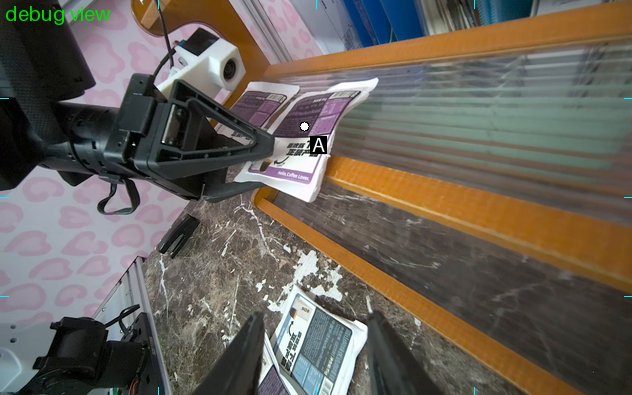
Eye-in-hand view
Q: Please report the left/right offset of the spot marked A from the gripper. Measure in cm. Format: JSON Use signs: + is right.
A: {"right_cm": -1}
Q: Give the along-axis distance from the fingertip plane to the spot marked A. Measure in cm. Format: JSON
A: {"value_cm": 14}
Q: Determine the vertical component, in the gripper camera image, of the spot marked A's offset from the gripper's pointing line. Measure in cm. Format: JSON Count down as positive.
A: {"down_cm": -5}
